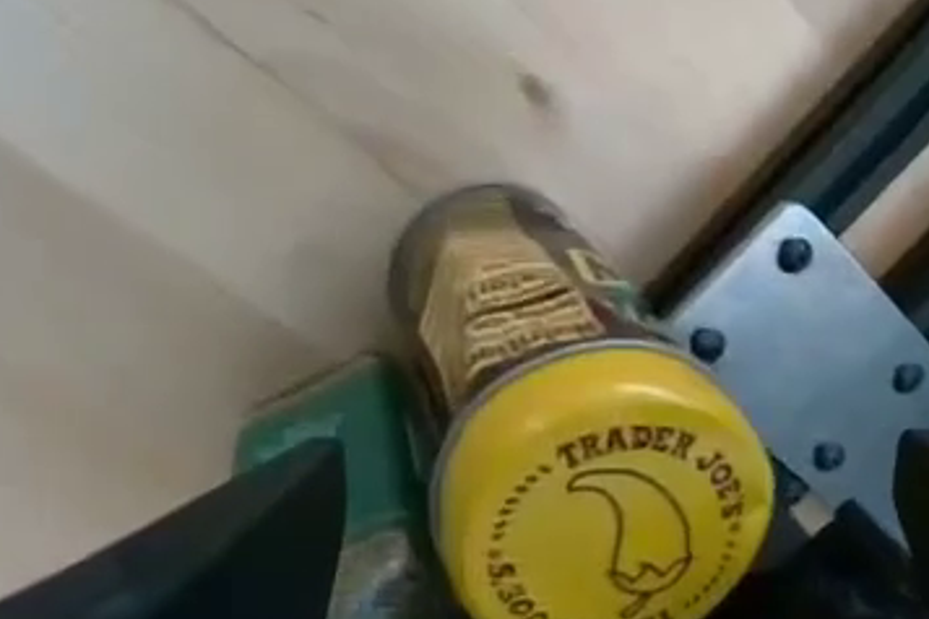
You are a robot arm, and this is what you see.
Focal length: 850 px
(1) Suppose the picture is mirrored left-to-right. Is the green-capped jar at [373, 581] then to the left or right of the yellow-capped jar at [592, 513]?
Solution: right
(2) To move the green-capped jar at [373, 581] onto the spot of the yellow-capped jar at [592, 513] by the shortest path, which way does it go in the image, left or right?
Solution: right
